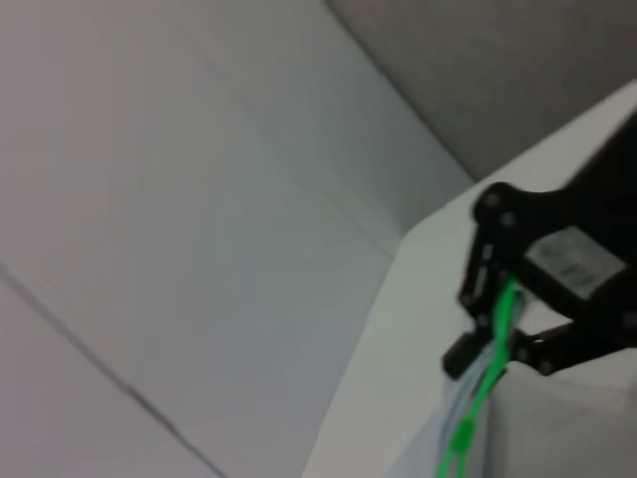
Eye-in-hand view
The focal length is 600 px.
Prompt: Can you tell me which is farther away, the point at x=305, y=157 or the point at x=292, y=329? Answer in JSON.
Response: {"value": "point at x=305, y=157"}

Prompt: From this vantage point, how far off is the point at x=528, y=106? I need it in centimetres. Round it. Answer in JSON.
Response: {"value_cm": 107}

Prompt: Find how much deeper the point at x=146, y=104 is than the point at x=85, y=162 in this image. I need it in centimetres. Round it. Answer in JSON.
Response: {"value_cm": 10}

Prompt: Depth to the point at x=155, y=256, please. I need it in centimetres. Round it. Answer in JSON.
Response: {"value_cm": 52}

Prompt: Range to the point at x=502, y=66? I need it in centimetres. Round it. Answer in JSON.
Response: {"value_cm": 105}

Prompt: Next, the distance between the point at x=146, y=104 and the point at x=502, y=66. I need it in centimetres. Round it. Answer in JSON.
Response: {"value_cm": 68}

